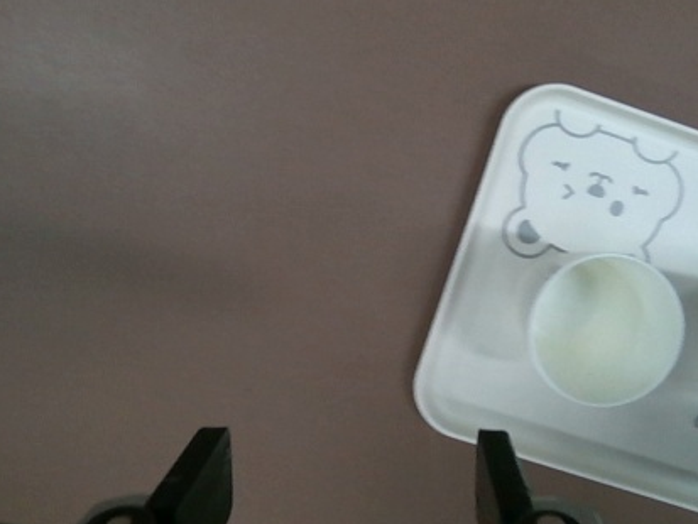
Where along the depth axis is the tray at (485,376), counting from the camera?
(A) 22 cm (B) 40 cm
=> (B) 40 cm
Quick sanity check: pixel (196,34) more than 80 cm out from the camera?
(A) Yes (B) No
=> (B) No
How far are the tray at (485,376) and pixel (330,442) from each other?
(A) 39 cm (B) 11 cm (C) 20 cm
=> (B) 11 cm
